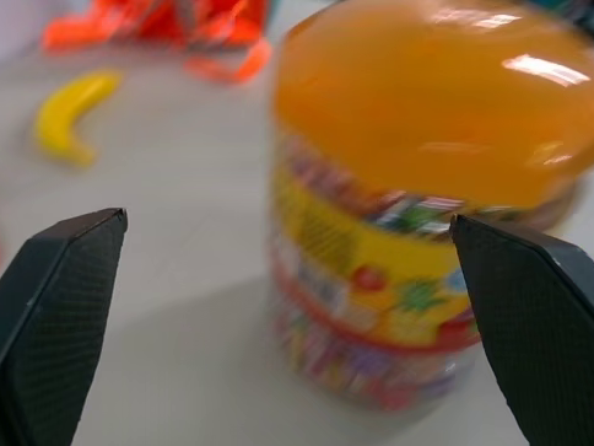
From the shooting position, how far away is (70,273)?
0.070 m

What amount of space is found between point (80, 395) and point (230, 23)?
60.4 cm

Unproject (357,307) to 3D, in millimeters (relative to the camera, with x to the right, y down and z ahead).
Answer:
(23, 33, 196)

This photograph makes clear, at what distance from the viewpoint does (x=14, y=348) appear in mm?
56

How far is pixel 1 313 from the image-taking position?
0.059 meters

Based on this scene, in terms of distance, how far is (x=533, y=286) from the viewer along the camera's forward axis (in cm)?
7.7

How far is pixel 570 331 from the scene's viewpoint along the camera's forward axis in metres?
0.069

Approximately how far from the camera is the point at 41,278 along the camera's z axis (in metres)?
0.064

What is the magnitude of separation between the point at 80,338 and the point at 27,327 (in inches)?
0.63

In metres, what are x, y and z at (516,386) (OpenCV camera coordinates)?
(0.035, 0.026, 0.081)

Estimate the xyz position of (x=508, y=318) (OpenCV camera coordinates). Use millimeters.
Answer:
(35, 16, 84)

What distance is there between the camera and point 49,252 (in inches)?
2.72

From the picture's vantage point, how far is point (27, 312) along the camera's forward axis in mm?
59

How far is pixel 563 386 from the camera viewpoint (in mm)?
70
